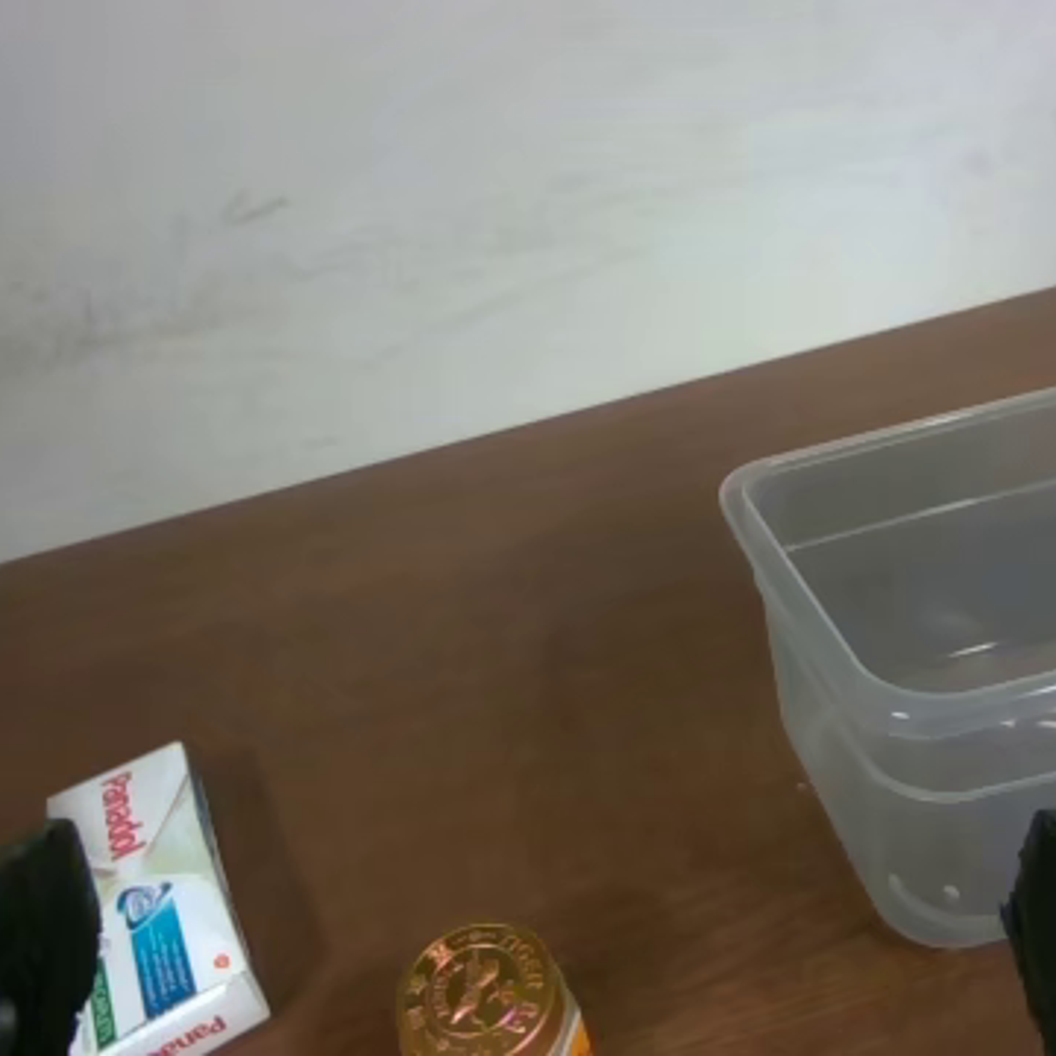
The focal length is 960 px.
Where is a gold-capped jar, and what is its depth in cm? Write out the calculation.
Position in the image: (485, 1001)
Endpoints: (400, 990), (567, 990)
Apparent size = 567 - 400 = 167 px
Actual size ≈ 4.0 cm
Depth = focal length · actual size / apparent size = 960 · 4.0 / 167 = 23.0 cm
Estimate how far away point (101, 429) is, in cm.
59.0
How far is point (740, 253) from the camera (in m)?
0.611
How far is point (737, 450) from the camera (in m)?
0.542
